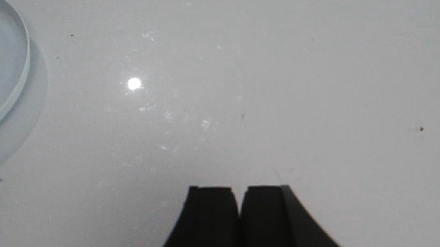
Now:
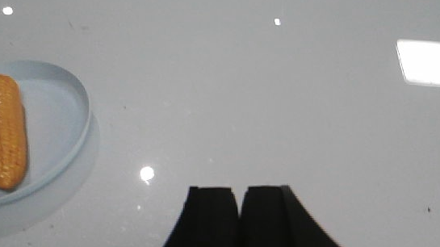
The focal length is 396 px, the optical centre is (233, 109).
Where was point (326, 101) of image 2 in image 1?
[306, 11]
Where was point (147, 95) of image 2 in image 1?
[96, 18]
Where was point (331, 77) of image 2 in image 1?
out of view
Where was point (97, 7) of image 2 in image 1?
out of view
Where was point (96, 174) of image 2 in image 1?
[45, 117]
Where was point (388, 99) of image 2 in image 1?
[378, 4]
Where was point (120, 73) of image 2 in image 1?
out of view
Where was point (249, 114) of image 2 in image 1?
[218, 33]
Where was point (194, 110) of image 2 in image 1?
[154, 34]
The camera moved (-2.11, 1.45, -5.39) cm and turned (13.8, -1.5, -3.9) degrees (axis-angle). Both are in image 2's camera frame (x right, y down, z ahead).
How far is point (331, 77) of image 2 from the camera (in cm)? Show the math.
Match in image 1: out of view, so can't triangulate
Estimated depth ≈ 48.7 cm
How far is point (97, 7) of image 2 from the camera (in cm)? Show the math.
Match in image 1: out of view, so can't triangulate
Estimated depth ≈ 57.3 cm
